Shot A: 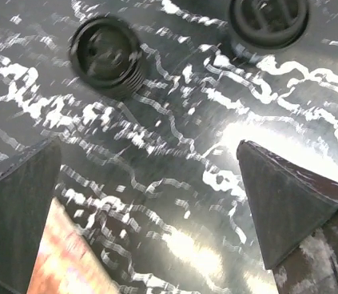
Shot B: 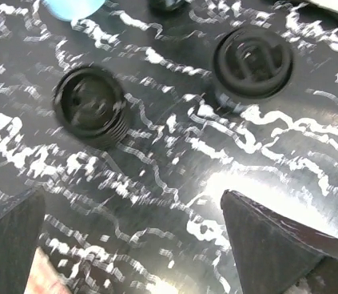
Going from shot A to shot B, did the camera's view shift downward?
no
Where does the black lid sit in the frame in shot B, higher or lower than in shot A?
lower
